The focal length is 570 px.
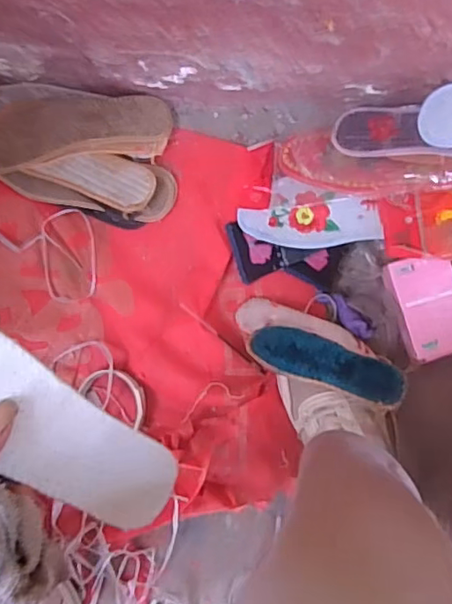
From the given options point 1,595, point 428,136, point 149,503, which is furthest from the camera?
point 428,136

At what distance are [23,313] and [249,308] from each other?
285mm

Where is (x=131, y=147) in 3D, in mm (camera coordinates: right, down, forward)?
(-112, -183, 673)

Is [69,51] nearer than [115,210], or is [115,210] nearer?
[69,51]

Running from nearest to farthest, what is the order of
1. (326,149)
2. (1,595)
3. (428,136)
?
(1,595) → (428,136) → (326,149)

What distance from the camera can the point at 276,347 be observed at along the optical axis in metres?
0.609

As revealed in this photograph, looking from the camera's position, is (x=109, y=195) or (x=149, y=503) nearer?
(x=149, y=503)

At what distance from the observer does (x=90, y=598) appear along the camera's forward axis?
0.699 meters

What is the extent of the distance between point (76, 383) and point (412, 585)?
51.0 cm

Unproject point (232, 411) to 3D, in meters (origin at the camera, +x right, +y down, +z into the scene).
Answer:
(0.007, 0.128, 0.672)

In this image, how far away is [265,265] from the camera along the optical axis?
670mm

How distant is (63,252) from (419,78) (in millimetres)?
444

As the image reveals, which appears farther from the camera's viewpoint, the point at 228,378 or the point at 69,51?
the point at 228,378

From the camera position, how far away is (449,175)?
582mm

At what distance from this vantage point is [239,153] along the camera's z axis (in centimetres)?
67.4

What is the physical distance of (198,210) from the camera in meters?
0.686

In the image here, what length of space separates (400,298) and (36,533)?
0.457 metres

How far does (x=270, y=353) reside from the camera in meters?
0.607

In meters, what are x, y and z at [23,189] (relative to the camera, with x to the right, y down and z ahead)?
(-0.253, -0.140, 0.703)

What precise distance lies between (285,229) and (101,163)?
0.763 feet

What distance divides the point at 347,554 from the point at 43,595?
14.4 cm

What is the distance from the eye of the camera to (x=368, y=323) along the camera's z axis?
2.112 feet

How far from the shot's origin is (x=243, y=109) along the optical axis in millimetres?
684
